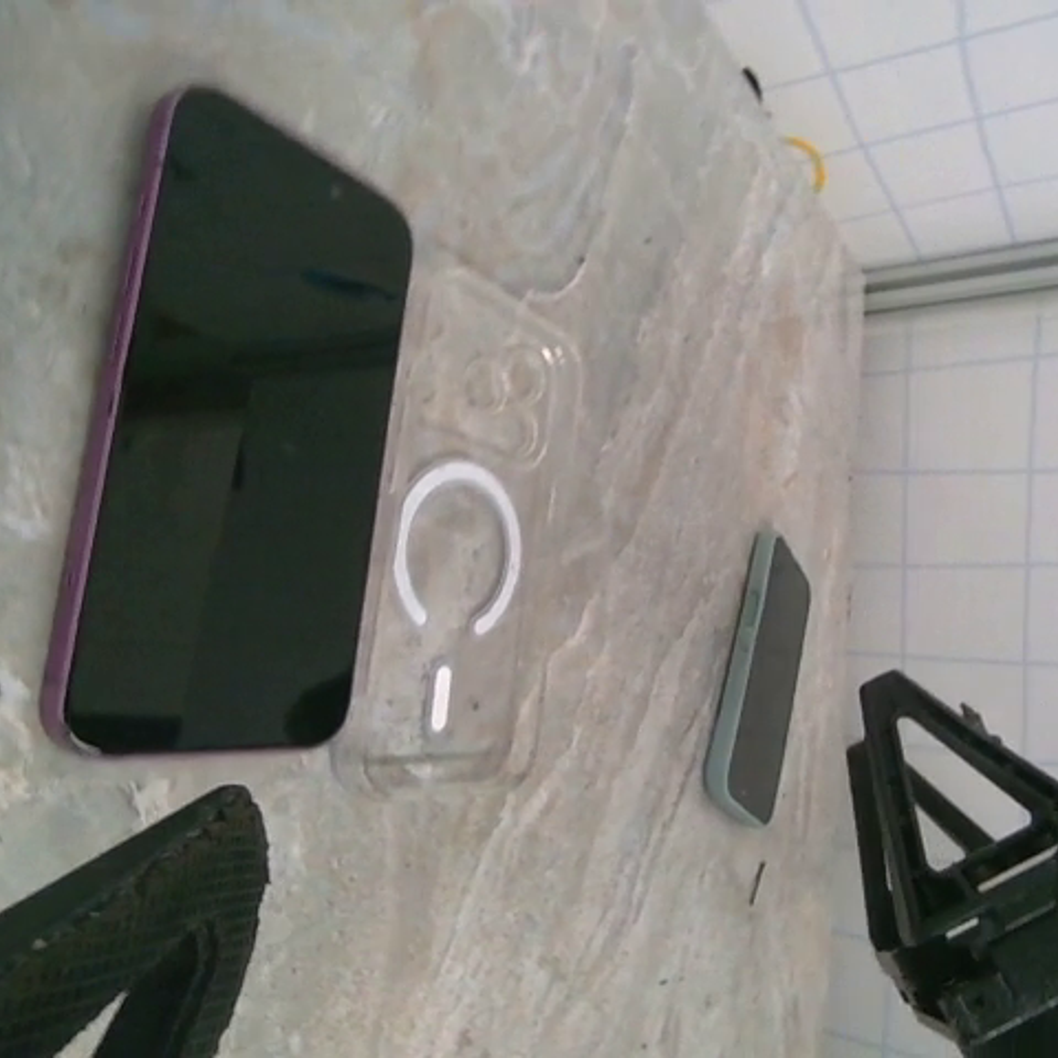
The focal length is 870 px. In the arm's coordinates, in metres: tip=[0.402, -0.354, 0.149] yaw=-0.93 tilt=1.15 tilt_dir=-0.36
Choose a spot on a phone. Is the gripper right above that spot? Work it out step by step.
Phone: pixel (214, 578)
Spot straight below the gripper: (9, 724)
Error right in the picture ≈ 0.037 m
Error up in the picture ≈ 0.027 m
Picture right, in the arm's axes = (cos(yaw), sin(yaw)) = (cos(-0.93), sin(-0.93)) = (0.598, -0.802)
Picture up, in the arm's axes = (-sin(yaw), cos(yaw)) = (0.802, 0.598)
Move = error right × picture right + error up × picture up = 0.037 × (0.598, -0.802) + 0.027 × (0.802, 0.598) = (0.044, -0.014) m
New position = tip + move = (0.402, -0.354) + (0.044, -0.014) = (0.446, -0.368) m
Distance to move = √(0.044² + (-0.014)²) = 0.046 m
Lined up (within 0.02 m)? 0.046 ≥ 0.02, so no
